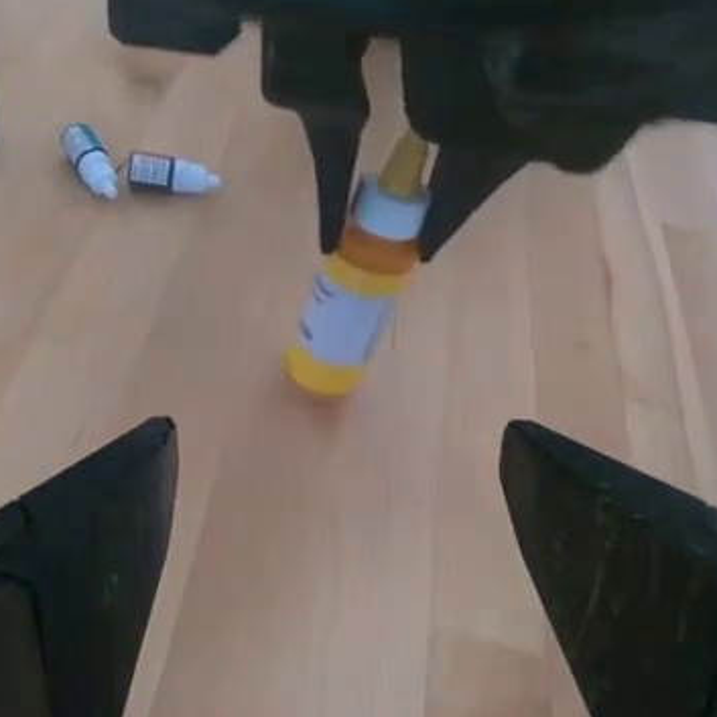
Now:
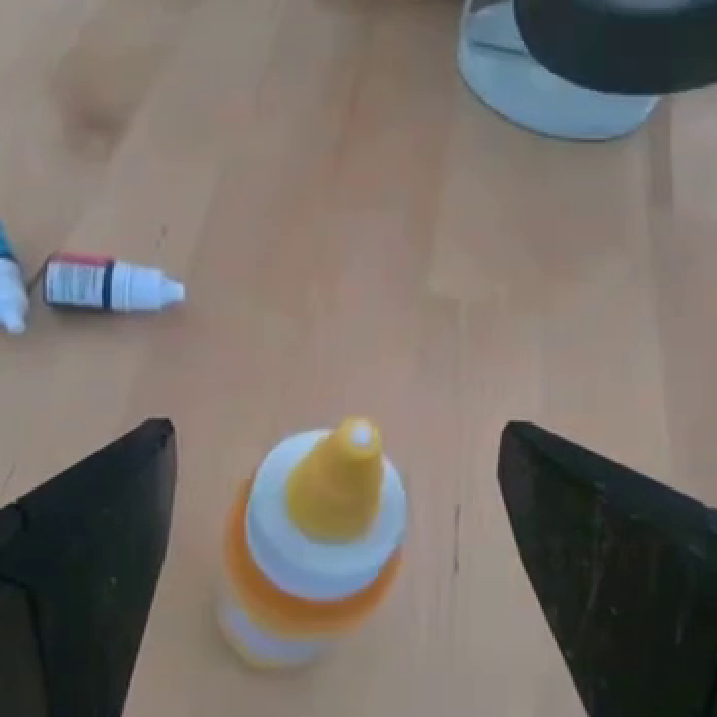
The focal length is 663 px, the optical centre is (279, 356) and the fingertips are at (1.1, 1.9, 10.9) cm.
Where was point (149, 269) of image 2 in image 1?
[197, 164]
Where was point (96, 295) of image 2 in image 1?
[163, 178]
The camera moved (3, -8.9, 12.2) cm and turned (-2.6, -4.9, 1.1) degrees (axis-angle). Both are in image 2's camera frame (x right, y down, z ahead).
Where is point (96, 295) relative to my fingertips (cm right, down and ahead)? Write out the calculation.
In image 1: (163, 178)
Lens distortion: small
With the camera's turn undone = (163, 178) rotated by (2.6, 4.9, -1.1) degrees = (216, 149)
Disparity in y = 149 − 295 = -146 px
Pixels from centre = 149 − 356 = -207 px
Depth = (focal length × move down − pixels from centre × move ahead) ÷ disparity = (663 × (-8.9) − (-207) × 12.2) ÷ (-146) = (-5900.7 − (-2525.4)) ÷ (-146) = -3375.3 ÷ (-146) = 23.1 cm
Right of the camera = (x − centre x) × depth ÷ focal length = (96 − 279) × 23.1 ÷ 663 = -6.4 cm
Down from the camera = (y − centre y) × depth ÷ focal length = (295 − 356) × 23.1 ÷ 663 = -2.1 cm
From the fingertips = (right, down, depth) − fingertips = (-6.4, -2.1, 23.1) − (1.1, 1.9, 10.9) = (-7.5, -4.0, 12.2) cm
Is that point where the fingertips would close? no
